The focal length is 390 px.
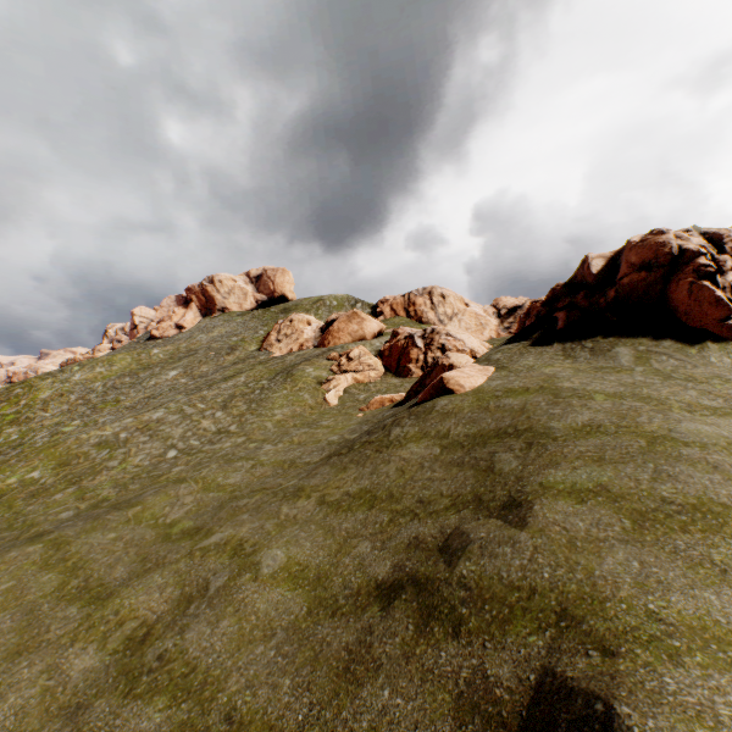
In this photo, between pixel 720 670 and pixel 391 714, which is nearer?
pixel 720 670

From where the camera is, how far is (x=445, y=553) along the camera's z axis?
8.66 m

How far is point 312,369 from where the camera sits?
136 feet

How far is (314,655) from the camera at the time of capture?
298 inches

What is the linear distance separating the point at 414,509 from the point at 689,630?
22.5 ft

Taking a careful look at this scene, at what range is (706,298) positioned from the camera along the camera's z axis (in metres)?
16.9

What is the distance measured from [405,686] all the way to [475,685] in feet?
3.70

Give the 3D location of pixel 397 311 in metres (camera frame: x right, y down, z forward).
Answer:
(5.95, -10.36, 74.93)

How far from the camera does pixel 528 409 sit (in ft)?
45.9

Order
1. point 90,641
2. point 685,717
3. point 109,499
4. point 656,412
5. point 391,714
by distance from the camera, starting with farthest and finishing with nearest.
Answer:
point 109,499 → point 656,412 → point 90,641 → point 391,714 → point 685,717

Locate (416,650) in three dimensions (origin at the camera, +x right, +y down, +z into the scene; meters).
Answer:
(0.86, 4.86, 6.66)

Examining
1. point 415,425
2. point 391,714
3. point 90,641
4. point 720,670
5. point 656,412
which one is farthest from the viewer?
point 415,425

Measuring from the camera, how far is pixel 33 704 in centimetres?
852

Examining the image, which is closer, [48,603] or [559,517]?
[559,517]

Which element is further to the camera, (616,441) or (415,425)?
(415,425)

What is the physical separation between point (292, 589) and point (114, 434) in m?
29.8

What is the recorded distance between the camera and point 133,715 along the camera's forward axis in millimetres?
7547

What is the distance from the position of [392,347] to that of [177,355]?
1666 inches

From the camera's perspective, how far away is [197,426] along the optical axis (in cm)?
3284

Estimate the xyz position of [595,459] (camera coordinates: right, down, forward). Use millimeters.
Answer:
(5773, 2352, 9829)

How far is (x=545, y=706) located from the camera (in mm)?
4826

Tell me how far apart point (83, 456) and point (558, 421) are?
32.7m

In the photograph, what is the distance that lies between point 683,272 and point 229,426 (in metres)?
30.6
